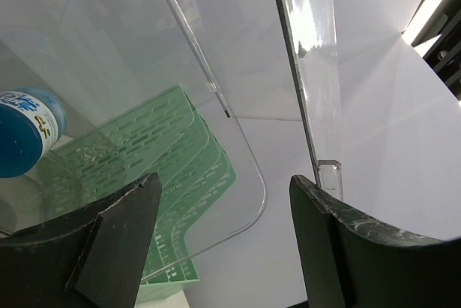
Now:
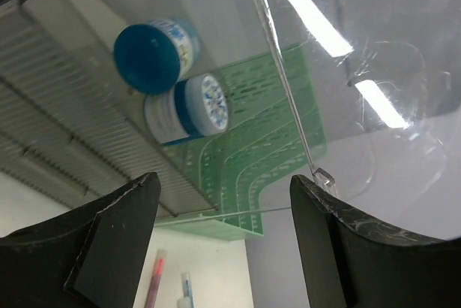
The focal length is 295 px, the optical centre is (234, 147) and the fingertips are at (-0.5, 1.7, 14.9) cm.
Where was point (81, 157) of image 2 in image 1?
out of view
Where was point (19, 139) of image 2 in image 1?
out of view
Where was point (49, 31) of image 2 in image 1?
out of view
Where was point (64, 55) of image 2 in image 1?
out of view
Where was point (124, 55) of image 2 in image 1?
out of view
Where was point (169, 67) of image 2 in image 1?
[25, 143]
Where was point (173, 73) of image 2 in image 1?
[34, 148]
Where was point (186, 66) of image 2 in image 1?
[49, 136]
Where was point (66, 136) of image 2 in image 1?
out of view
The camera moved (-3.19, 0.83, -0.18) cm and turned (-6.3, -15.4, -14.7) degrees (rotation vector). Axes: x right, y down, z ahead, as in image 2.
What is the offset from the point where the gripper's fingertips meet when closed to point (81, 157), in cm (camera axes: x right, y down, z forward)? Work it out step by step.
Same point in image 1: out of view, so can't triangulate
Estimated depth ≈ 24.4 cm
Right of the camera = (x - centre x) · depth / focal length = (81 - 234) · 24.4 / 295 = -12.7 cm
Down from the camera = (y - centre y) · depth / focal length = (157 - 147) · 24.4 / 295 = 0.8 cm
From the fingertips = (right, down, depth) - fingertips = (-12.7, 0.8, 24.4) - (-0.5, 1.7, 14.9) = (-12.2, -0.9, 9.5) cm
Between the fingers? no
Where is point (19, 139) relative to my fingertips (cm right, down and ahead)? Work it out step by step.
Same point in image 1: out of view, so can't triangulate
Estimated depth ≈ 23.1 cm
Right of the camera ≈ -17.0 cm
Down from the camera ≈ -0.7 cm
From the fingertips = (right, down, depth) - fingertips = (-17.0, -0.7, 23.1) - (-0.5, 1.7, 14.9) = (-16.5, -2.4, 8.2) cm
Between the fingers? no
